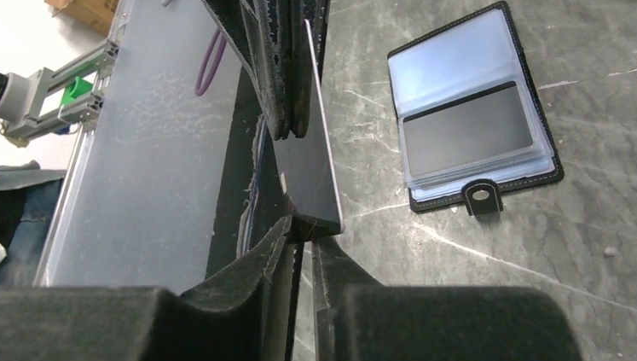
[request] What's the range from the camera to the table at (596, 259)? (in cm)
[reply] 21.9
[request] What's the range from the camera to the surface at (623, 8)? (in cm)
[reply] 25.1
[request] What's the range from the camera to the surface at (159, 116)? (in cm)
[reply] 55.7
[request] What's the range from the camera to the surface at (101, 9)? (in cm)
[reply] 244.5
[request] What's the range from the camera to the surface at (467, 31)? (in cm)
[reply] 30.1
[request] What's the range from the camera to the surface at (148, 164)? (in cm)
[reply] 53.3
